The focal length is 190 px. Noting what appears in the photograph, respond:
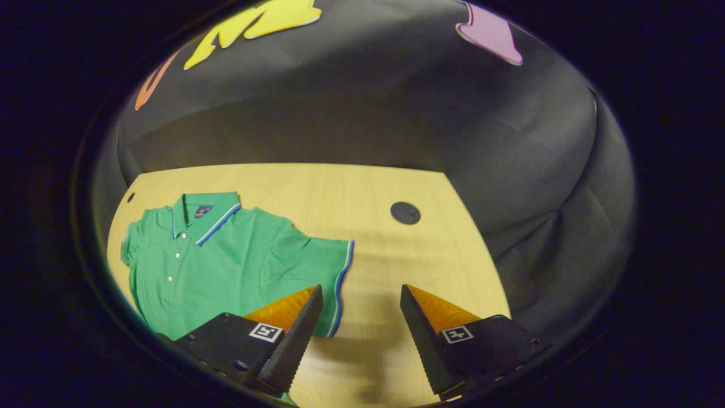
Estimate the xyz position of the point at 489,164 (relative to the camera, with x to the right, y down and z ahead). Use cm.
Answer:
(28.9, -11.6, 33.0)

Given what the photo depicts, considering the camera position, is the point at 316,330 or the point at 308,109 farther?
the point at 308,109

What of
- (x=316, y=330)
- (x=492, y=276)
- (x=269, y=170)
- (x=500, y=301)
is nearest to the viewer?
(x=316, y=330)

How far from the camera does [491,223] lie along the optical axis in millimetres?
420

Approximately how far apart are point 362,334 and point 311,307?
10.5 centimetres

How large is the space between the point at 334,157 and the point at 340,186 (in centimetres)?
8.3

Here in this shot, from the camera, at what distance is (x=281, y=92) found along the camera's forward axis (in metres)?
0.22

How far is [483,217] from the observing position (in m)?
0.42

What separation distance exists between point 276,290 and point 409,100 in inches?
15.12

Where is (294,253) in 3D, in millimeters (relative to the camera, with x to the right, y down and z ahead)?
(-95, 68, 228)

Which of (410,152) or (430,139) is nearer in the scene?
(430,139)

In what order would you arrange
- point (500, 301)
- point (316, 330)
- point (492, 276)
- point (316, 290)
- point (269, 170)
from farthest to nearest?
point (269, 170) → point (492, 276) → point (500, 301) → point (316, 330) → point (316, 290)

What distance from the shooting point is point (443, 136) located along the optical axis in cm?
31.9

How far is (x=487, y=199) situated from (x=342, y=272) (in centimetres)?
40.1

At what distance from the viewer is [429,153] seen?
37.1 cm

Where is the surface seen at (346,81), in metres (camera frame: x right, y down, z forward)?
(-0.028, -0.231, 0.219)

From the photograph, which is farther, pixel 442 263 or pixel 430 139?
pixel 430 139

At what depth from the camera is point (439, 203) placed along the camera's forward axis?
0.35 metres

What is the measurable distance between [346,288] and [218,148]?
0.43 meters

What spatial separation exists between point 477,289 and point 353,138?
37.9cm

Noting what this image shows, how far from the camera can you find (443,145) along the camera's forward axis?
341 millimetres

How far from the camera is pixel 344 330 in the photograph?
0.16 meters

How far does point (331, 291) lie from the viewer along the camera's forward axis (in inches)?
7.82
